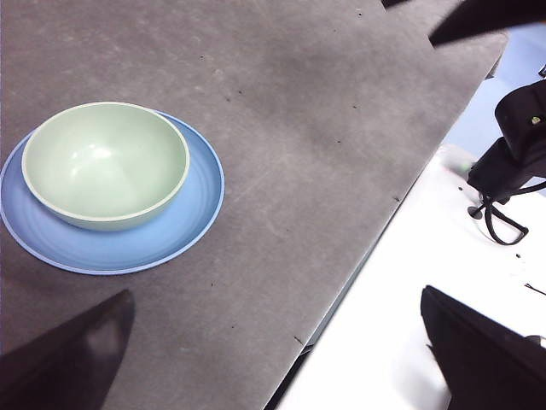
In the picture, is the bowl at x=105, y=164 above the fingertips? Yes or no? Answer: yes
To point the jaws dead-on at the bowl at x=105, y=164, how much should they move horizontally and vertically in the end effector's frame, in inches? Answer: left: 7.3 / down: 1.3
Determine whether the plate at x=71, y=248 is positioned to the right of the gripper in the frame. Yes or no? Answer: no
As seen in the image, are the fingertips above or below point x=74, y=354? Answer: above
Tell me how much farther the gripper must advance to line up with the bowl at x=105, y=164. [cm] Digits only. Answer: 29.5
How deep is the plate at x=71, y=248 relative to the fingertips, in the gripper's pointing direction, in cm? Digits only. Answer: 21.1
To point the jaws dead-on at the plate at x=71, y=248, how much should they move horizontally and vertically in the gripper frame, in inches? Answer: left: 7.4 / down: 3.5
